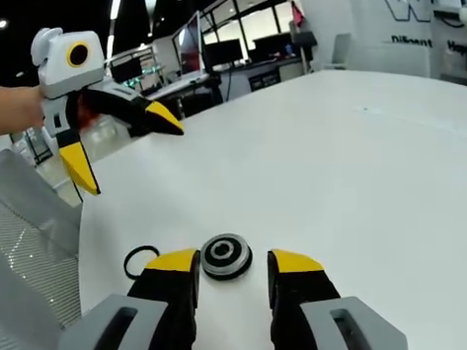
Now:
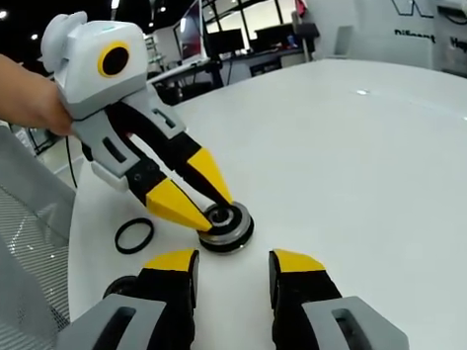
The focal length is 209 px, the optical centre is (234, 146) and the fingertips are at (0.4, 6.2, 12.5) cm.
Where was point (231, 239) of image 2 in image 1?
[231, 270]
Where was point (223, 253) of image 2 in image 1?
[224, 281]
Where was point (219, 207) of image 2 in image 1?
[221, 240]
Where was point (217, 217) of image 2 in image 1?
[219, 250]
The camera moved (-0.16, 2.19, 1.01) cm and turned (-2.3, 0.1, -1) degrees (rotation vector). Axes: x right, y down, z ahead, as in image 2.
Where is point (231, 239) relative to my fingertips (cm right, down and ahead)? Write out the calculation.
Same point in image 1: (231, 270)
Lens distortion: too large to triangulate
Depth ≈ 13.2 cm
Right of the camera ≈ -0.2 cm
Down from the camera ≈ 6.3 cm
Offset = (right, down, depth) - fingertips = (-0.2, 6.3, 13.2) - (0.4, 6.2, 12.5) = (-0.6, 0.1, 0.7) cm
Would closing now pinch that exact spot? maybe
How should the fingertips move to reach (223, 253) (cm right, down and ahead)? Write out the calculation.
Same point in image 1: (224, 281)
Lens distortion: too large to triangulate
Depth ≈ 14.0 cm
Right of the camera ≈ -0.8 cm
Down from the camera ≈ 7.9 cm
Offset = (right, down, depth) - fingertips = (-0.8, 7.9, 14.0) - (0.4, 6.2, 12.5) = (-1.2, 1.7, 1.5) cm
Would closing now pinch that exact spot? maybe
